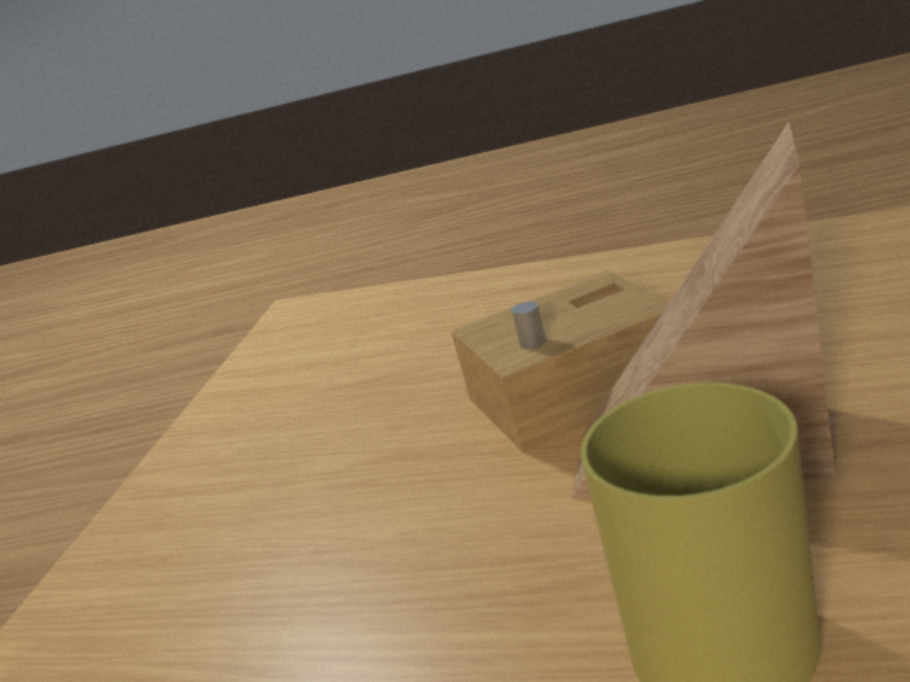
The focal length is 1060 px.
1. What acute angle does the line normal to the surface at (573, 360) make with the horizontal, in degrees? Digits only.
0
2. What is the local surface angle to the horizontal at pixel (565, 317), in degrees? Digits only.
0
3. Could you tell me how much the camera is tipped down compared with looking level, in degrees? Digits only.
24
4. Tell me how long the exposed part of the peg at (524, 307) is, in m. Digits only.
0.019
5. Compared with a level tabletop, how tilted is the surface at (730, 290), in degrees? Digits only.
90
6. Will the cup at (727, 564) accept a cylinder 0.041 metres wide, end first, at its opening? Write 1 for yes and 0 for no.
1
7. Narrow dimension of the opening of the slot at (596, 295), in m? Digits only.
0.012
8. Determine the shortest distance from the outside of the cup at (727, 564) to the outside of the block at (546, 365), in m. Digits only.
0.130
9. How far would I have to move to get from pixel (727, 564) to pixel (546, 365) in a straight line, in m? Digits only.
0.196
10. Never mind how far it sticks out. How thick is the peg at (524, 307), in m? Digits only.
0.013
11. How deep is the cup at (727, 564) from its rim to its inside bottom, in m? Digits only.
0.081
